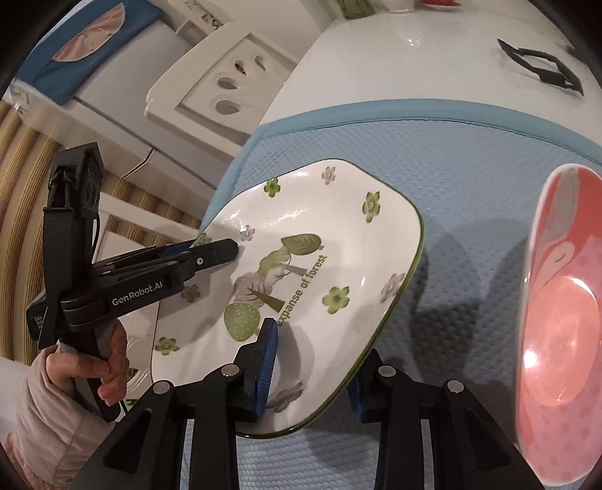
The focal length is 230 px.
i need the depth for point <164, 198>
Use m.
Around 1.006 metres.
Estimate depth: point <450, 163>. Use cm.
About 12.1 centimetres from the camera.
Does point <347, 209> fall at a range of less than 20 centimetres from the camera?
yes
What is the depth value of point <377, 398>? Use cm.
Approximately 6.9 centimetres.
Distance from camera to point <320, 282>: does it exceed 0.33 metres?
no
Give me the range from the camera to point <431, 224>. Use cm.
It's roughly 12.0 centimetres from the lens.
